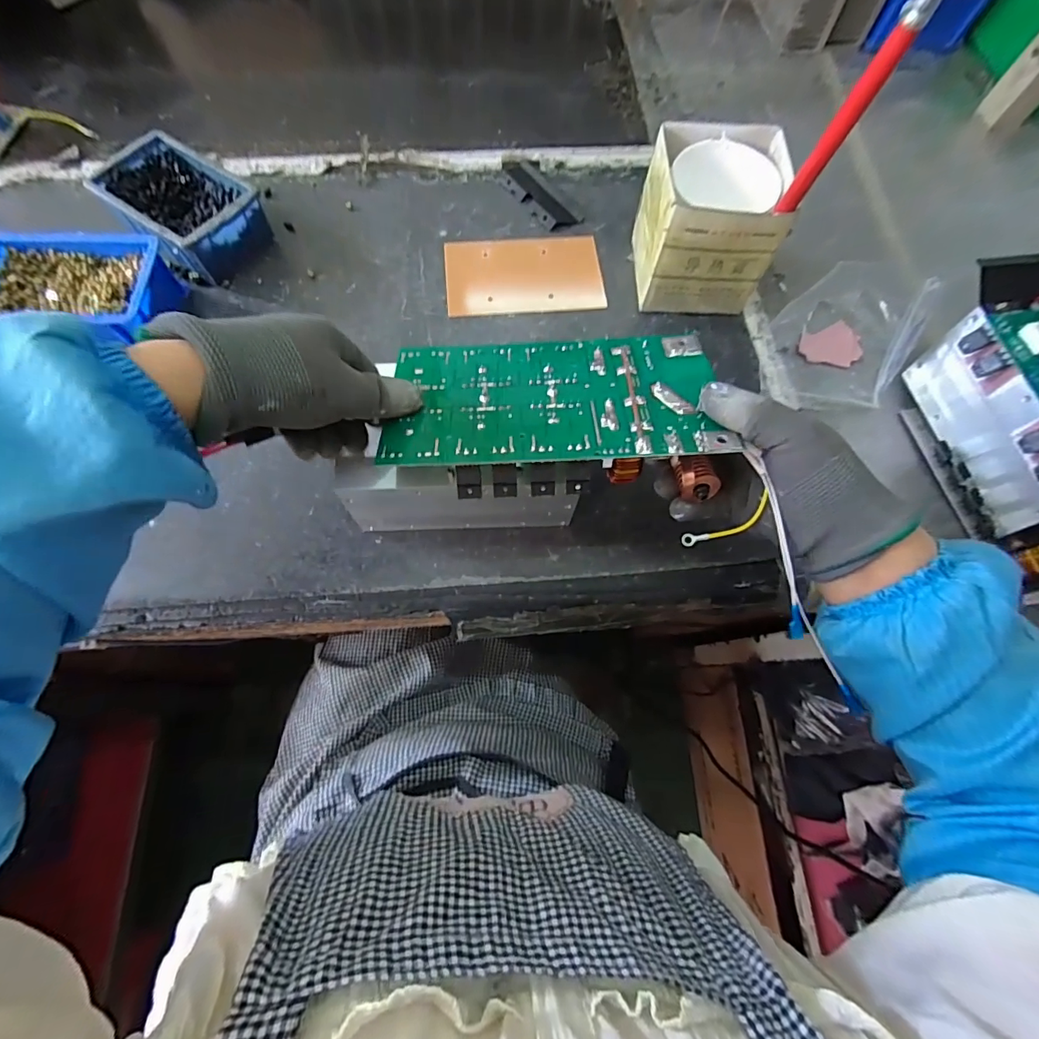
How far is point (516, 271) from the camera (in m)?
0.492
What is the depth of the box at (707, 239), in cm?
45.5
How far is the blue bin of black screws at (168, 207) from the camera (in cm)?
47.1
